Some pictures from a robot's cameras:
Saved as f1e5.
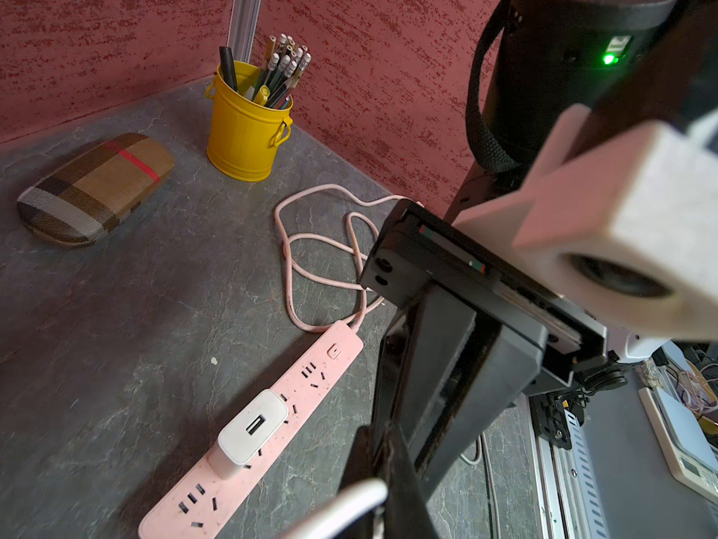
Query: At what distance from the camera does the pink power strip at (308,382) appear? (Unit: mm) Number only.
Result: 308
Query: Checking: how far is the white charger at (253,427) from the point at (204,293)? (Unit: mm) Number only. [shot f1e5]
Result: 178
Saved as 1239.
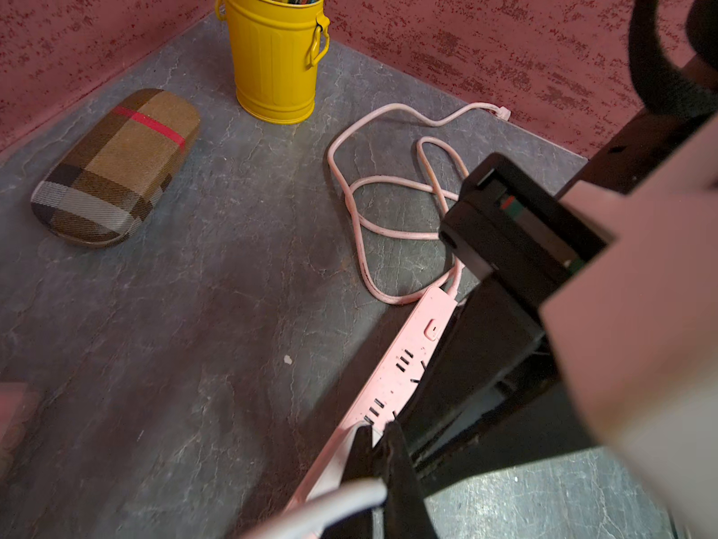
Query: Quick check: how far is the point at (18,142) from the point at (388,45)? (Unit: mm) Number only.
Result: 510
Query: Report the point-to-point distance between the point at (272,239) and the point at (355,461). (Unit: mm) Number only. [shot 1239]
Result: 238
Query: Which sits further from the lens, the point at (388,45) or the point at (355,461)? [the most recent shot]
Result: point at (388,45)
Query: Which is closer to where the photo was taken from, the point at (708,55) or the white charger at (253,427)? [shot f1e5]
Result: point at (708,55)
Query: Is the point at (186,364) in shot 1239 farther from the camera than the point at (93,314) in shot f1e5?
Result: No.
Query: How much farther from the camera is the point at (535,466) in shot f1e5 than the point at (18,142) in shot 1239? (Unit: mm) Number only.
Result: 128
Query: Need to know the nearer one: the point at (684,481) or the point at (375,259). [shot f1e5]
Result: point at (375,259)
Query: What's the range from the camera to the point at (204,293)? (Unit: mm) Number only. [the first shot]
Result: 342
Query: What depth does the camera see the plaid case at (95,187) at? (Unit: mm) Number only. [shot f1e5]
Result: 313
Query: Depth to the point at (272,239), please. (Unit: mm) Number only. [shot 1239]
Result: 290
